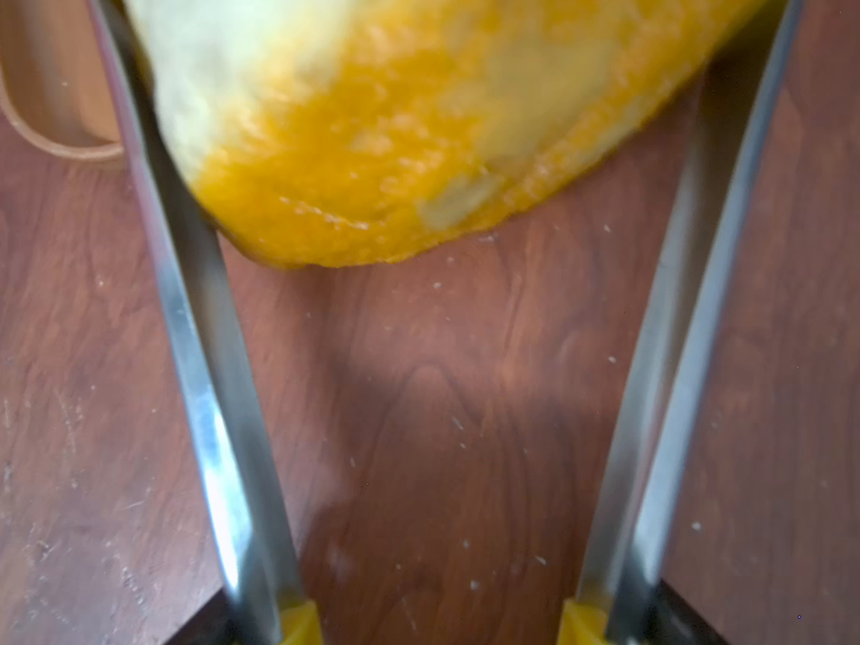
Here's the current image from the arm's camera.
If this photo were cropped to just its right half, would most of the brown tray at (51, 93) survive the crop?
no

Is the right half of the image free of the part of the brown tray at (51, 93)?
yes

